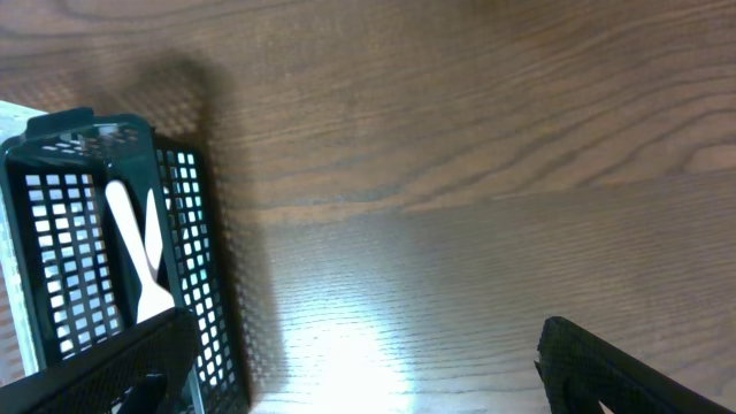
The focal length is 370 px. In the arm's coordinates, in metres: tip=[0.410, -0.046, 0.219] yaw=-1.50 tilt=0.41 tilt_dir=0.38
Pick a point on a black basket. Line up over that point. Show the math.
Black basket: pixel (81, 150)
Where the gripper would land: (401, 235)
Error right in the picture: about -0.260 m
Error up in the picture: about 0.072 m
Picture right, in the arm's axes = (cos(yaw), sin(yaw)) = (cos(-1.50), sin(-1.50)) = (0.071, -0.997)
Picture up, in the arm's axes = (-sin(yaw), cos(yaw)) = (0.997, 0.071)
Move = error right * picture right + error up * picture up = -0.260 * (0.071, -0.997) + 0.072 * (0.997, 0.071) = (0.053, 0.264) m
New position = tip + move = (0.410, -0.046) + (0.053, 0.264) = (0.463, 0.218) m
Distance to move = sqrt(0.053^2 + 0.264^2) = 0.269 m
Lined up before the move (within 0.02 m)? 0.269 >= 0.02, so no
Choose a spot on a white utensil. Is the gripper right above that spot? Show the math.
White utensil: pixel (156, 300)
Where the gripper would land: (401, 235)
Error right in the picture: about -0.220 m
Error up in the picture: about -0.062 m
Picture right, in the arm's axes = (cos(yaw), sin(yaw)) = (cos(-1.50), sin(-1.50)) = (0.071, -0.997)
Picture up, in the arm's axes = (-sin(yaw), cos(yaw)) = (0.997, 0.071)
Move = error right * picture right + error up * picture up = -0.220 * (0.071, -0.997) + (-0.062) * (0.997, 0.071) = (-0.077, 0.215) m
New position = tip + move = (0.410, -0.046) + (-0.077, 0.215) = (0.333, 0.169) m
Distance to move = sqrt((-0.077)^2 + 0.215^2) = 0.228 m
Lined up (within 0.02 m)? 0.228 >= 0.02, so no
